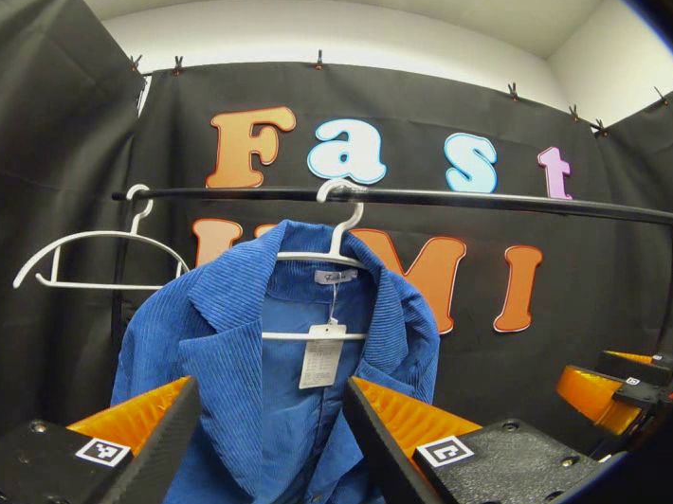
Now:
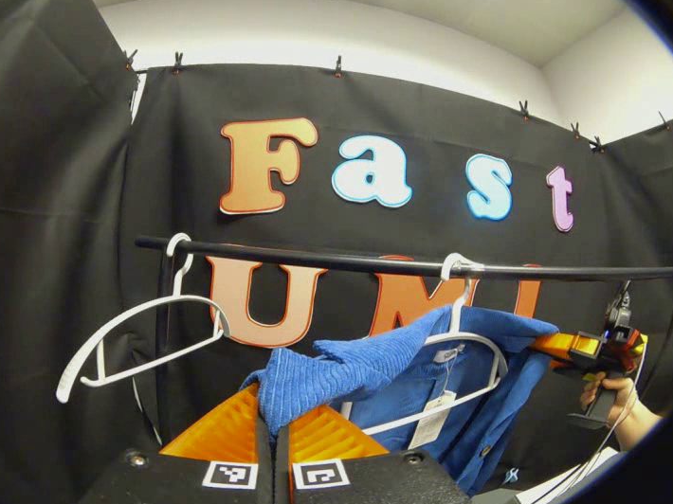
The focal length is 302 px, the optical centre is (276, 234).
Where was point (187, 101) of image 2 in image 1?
[184, 98]
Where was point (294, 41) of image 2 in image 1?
[284, 40]
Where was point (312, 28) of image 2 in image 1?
[302, 28]
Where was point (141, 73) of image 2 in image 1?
[147, 75]
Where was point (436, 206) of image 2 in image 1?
[411, 182]
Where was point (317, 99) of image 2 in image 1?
[298, 90]
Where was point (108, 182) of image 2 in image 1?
[114, 167]
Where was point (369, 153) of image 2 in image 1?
[344, 134]
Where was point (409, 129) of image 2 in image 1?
[384, 112]
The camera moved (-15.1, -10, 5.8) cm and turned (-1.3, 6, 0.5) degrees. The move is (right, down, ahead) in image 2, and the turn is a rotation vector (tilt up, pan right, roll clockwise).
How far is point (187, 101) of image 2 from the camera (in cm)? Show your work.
Match in image 1: (184, 98)
Lens distortion: too large to triangulate
Depth ≈ 86.5 cm
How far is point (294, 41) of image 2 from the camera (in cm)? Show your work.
Match in image 1: (284, 40)
Lens distortion: too large to triangulate
Depth ≈ 95.1 cm
